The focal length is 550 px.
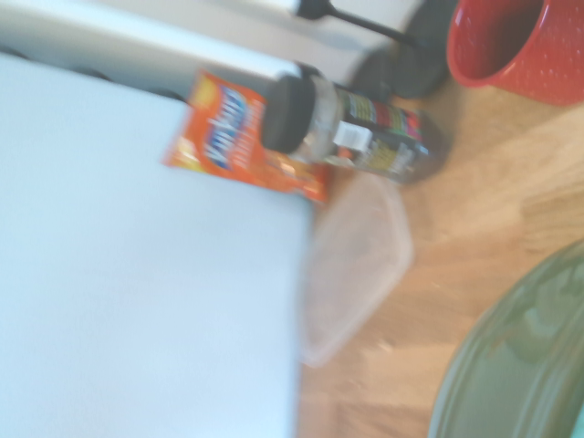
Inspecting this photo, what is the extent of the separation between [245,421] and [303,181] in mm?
291

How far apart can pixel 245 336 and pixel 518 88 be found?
0.445m

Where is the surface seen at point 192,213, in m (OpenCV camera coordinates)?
(-0.127, -0.001, 0.694)

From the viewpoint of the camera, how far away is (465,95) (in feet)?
1.474

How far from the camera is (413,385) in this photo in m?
0.448

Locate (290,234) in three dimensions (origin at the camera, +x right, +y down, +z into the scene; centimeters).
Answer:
(-0.3, 2.8, 73.5)

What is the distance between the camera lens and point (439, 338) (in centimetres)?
43.0

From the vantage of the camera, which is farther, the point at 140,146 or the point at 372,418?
the point at 140,146

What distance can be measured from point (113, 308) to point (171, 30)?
32.4 cm

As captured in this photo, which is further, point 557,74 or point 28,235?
point 28,235

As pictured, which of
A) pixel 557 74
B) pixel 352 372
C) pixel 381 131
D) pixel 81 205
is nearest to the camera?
pixel 557 74

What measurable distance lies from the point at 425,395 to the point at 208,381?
28.8cm

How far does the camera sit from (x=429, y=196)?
0.469 m

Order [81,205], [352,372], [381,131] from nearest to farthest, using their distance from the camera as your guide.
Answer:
[381,131] → [352,372] → [81,205]

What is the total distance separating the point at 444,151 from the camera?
1.505ft

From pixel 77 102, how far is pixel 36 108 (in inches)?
1.84

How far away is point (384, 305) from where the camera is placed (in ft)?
1.647

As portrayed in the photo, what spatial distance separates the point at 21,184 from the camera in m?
0.624

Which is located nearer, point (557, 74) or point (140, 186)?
point (557, 74)

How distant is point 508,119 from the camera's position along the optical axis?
1.315 feet

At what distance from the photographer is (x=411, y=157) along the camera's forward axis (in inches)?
17.91

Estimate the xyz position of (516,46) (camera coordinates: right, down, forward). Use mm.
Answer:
(147, -111, 368)

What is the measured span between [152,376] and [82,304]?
11.0cm
